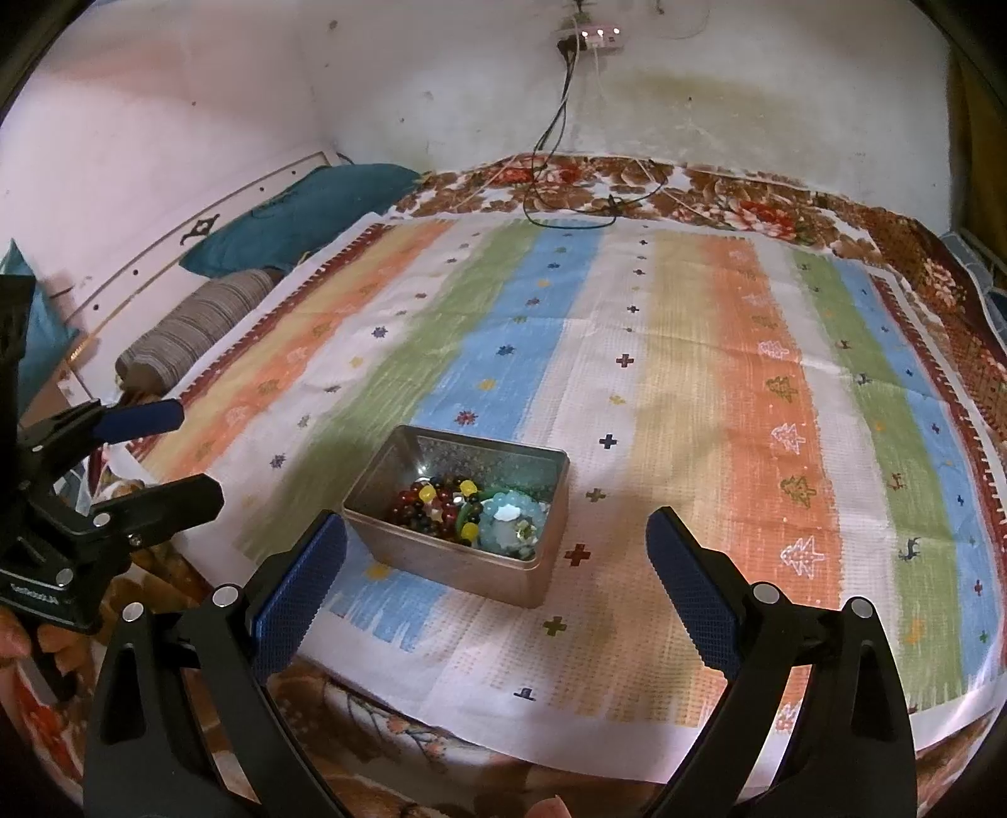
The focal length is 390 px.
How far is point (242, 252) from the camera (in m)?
0.743
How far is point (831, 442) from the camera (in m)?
0.292
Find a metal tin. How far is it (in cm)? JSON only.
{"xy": [414, 452], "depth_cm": 32.0}
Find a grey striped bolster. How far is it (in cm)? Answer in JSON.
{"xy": [221, 302], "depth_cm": 63.0}
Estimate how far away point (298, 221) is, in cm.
78.1
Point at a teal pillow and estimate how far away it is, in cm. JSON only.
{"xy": [316, 208], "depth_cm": 82.0}
